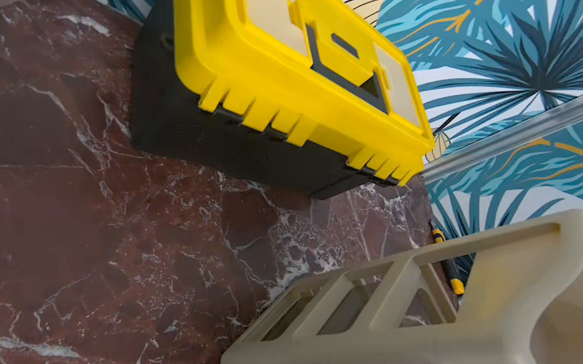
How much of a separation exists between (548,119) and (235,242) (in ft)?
2.497

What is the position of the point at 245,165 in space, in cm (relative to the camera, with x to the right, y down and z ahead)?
(-5.9, -1.9, 42.0)

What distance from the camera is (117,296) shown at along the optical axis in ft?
0.933

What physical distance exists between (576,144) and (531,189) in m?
0.109

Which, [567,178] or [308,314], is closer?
[308,314]

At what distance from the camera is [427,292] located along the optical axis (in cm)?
33.5

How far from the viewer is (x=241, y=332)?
373 mm

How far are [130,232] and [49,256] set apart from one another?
77 millimetres

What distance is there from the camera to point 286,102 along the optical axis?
30.7 centimetres

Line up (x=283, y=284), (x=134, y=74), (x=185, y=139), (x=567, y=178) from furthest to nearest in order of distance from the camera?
(x=567, y=178)
(x=283, y=284)
(x=134, y=74)
(x=185, y=139)

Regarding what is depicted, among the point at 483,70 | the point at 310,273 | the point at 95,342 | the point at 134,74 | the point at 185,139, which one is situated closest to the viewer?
the point at 95,342

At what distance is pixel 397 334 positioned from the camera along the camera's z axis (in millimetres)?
236

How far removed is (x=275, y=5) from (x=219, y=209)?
0.216 meters

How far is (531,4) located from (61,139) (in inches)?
25.93

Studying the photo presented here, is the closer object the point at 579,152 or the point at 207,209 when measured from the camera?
the point at 207,209

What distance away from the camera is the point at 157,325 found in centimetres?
30.3

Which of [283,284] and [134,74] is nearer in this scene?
[134,74]

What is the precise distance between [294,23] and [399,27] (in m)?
0.291

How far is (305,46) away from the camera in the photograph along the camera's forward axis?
32.3 centimetres

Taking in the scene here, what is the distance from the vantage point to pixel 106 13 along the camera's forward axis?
38.8cm

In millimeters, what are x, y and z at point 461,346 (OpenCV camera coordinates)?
(89, 84, 206)

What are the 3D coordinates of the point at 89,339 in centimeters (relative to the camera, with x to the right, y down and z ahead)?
(-16.8, 12.3, 25.4)

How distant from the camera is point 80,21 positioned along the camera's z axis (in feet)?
1.166
